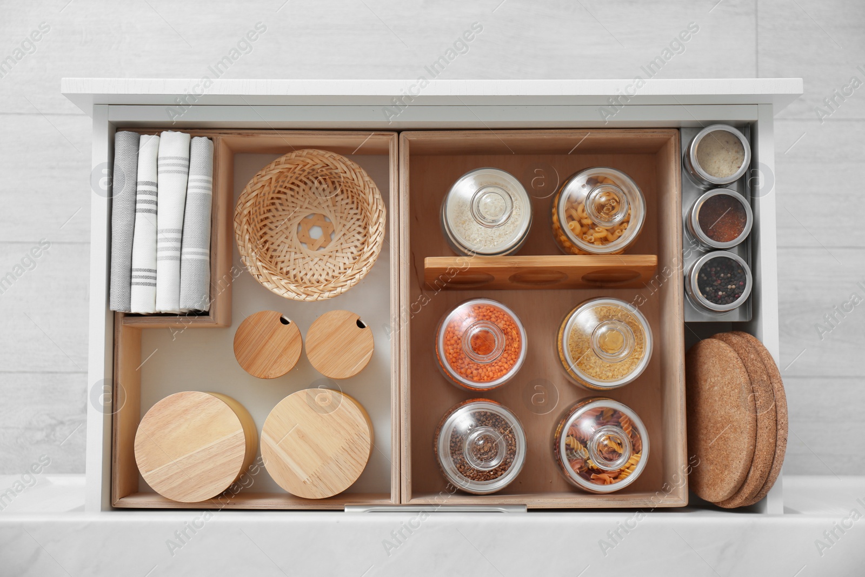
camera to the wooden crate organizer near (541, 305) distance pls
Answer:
0.967 metres
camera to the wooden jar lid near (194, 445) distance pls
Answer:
0.866 metres
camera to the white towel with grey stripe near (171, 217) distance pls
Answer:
0.864 metres
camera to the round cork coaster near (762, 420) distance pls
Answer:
0.799 metres
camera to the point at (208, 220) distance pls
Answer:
0.878 metres
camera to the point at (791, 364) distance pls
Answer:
1.064 metres
